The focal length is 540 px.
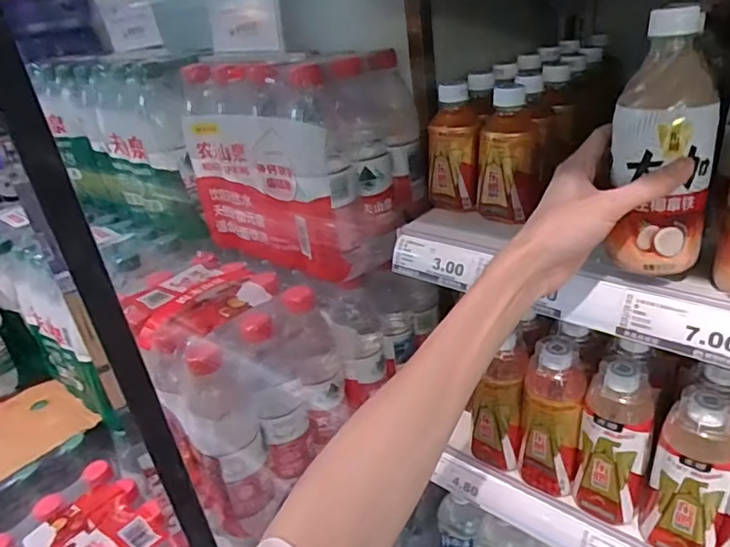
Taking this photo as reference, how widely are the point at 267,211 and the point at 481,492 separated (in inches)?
16.46

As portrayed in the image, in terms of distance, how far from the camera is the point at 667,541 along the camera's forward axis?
20.08 inches

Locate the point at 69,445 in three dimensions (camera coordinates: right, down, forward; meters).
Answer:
(-0.390, 0.229, 0.739)

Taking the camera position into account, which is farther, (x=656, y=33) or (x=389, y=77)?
(x=389, y=77)

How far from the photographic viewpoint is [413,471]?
33.7 centimetres

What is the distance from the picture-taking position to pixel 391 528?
331 millimetres

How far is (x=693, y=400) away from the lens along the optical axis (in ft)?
1.507

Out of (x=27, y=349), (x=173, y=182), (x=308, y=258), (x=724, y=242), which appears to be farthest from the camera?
(x=27, y=349)

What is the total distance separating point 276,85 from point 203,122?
0.495ft

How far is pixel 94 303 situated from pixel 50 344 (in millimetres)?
521

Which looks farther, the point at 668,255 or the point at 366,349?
the point at 366,349

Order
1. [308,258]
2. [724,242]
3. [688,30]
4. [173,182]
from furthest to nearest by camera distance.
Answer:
1. [173,182]
2. [308,258]
3. [724,242]
4. [688,30]

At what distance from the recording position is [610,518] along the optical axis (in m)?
0.547

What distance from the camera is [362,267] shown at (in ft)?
1.990

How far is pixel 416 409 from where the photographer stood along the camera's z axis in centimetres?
34.3

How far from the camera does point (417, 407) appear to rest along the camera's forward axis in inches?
13.51

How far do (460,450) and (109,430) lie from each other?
1.602 feet

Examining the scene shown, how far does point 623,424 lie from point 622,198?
25.4 centimetres

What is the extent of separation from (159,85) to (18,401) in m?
0.512

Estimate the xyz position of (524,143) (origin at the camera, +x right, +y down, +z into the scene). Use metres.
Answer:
(0.155, -0.126, 0.510)

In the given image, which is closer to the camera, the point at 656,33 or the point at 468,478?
the point at 656,33

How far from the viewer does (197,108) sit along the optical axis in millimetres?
657

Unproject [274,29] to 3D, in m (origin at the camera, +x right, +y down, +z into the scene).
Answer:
(-0.090, -0.246, 0.546)
